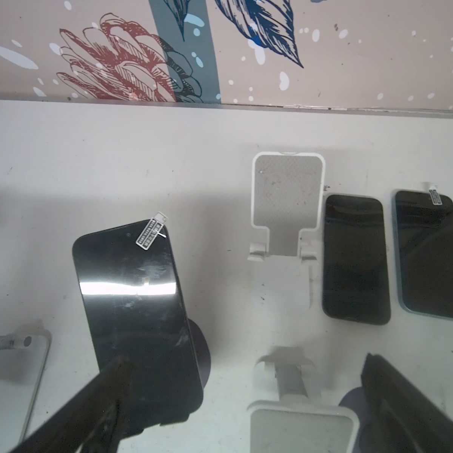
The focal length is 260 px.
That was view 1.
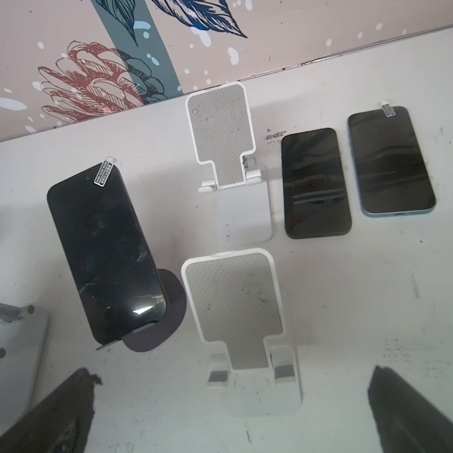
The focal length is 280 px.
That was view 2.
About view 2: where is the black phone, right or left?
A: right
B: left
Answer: A
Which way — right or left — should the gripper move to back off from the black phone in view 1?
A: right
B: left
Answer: A
